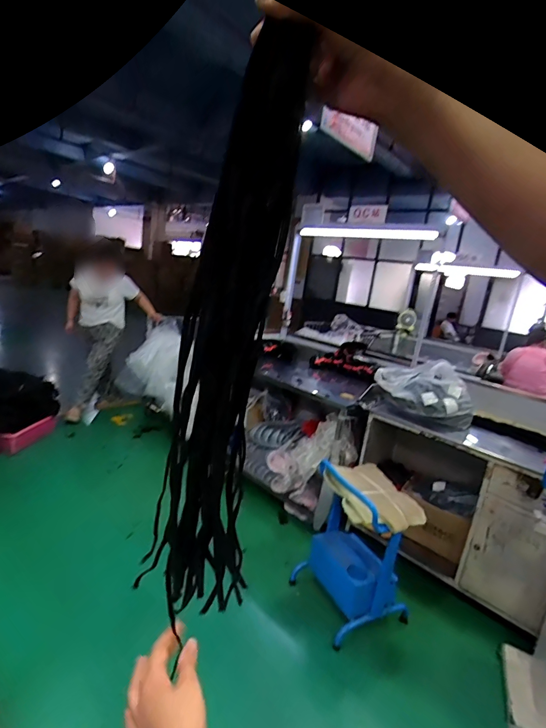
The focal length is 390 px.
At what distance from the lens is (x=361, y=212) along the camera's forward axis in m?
2.306

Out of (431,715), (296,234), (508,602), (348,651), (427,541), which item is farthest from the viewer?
(296,234)

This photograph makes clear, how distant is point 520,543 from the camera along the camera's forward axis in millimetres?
1659

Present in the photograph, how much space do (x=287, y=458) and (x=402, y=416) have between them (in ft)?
2.640

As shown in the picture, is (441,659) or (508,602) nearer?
(441,659)

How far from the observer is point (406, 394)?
6.513ft

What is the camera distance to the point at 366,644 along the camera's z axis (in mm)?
1551

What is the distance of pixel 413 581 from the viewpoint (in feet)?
6.078

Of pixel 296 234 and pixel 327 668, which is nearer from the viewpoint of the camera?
pixel 327 668

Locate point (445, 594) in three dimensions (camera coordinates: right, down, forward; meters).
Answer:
(0.824, 1.100, 1.839)

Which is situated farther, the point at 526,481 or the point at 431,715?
the point at 526,481

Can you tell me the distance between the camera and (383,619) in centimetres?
166.6

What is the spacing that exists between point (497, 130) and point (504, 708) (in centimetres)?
191.0

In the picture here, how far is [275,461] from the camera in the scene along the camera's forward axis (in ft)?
8.080

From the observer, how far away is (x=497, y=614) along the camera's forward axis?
176.4 centimetres

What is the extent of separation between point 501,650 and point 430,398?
1072 mm

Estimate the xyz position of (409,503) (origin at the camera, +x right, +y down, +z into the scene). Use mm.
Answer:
(586, 598, 1656)

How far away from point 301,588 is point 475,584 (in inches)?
32.01

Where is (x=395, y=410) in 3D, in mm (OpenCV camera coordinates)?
(667, 251, 2099)

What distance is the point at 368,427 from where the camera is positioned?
2.115 meters

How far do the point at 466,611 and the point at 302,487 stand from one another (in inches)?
39.66

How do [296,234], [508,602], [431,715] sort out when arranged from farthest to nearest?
[296,234]
[508,602]
[431,715]

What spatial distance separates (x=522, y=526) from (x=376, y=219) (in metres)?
1.693
